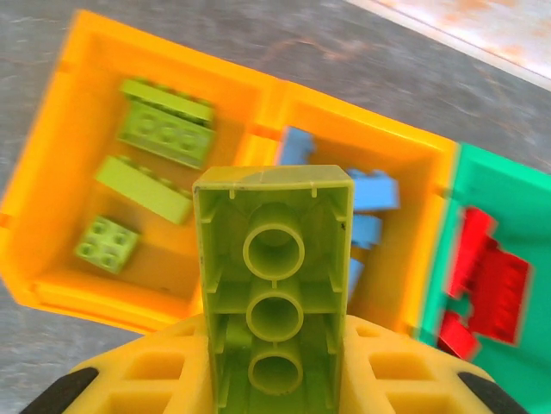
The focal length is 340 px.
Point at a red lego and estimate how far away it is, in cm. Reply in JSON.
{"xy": [479, 223], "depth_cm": 23.9}
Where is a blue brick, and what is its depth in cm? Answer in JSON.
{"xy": [366, 226], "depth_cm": 25.0}
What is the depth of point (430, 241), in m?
0.21
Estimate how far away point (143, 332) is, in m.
0.23
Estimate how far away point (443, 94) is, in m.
0.31
